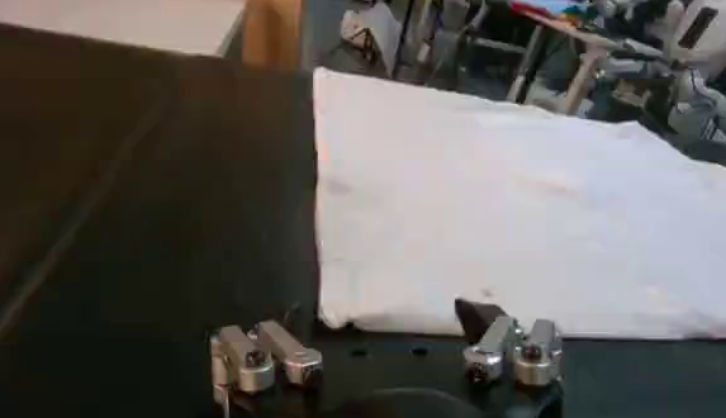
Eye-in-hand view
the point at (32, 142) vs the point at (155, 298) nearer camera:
The point at (155, 298).
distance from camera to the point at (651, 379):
29.3 centimetres.
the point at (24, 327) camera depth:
23.2 centimetres.
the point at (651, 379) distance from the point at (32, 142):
55.3 centimetres.
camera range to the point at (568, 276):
37.1 centimetres.
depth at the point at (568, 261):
39.2 centimetres.
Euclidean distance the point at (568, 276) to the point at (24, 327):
39.8 centimetres.
